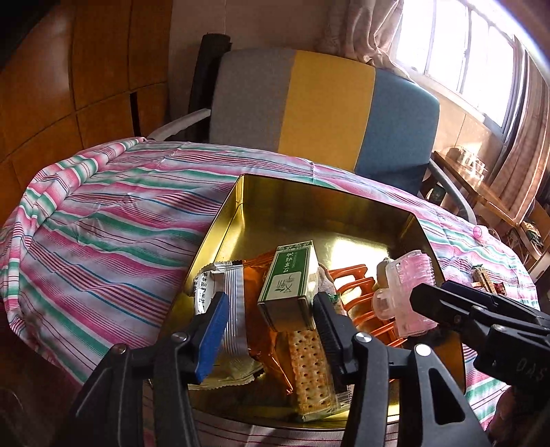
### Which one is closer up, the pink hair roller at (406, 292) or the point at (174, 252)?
Of the two, the pink hair roller at (406, 292) and the point at (174, 252), the one nearest the camera is the pink hair roller at (406, 292).

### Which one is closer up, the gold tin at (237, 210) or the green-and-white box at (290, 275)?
Of the two, the gold tin at (237, 210) and the green-and-white box at (290, 275), the one nearest the camera is the green-and-white box.

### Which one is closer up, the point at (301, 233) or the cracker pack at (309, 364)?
Of the two, the point at (301, 233) and the cracker pack at (309, 364), the one nearest the camera is the cracker pack at (309, 364).

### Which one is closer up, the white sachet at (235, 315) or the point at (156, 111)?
Of the two, the white sachet at (235, 315) and the point at (156, 111), the one nearest the camera is the white sachet at (235, 315).

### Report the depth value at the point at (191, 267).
The camera sees the point at (191, 267) at a depth of 16.8 centimeters.

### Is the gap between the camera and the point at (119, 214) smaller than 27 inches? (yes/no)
Yes

